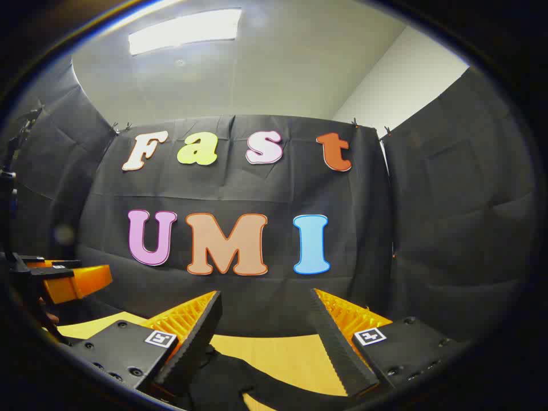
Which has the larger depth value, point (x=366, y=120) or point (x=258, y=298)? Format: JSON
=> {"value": "point (x=366, y=120)"}
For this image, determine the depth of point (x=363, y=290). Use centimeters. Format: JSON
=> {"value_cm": 76.2}
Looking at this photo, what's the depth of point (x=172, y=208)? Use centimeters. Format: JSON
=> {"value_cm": 81.1}
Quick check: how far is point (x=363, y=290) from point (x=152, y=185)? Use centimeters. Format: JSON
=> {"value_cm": 124.6}
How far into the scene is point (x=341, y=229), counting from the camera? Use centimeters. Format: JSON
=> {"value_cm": 86.3}
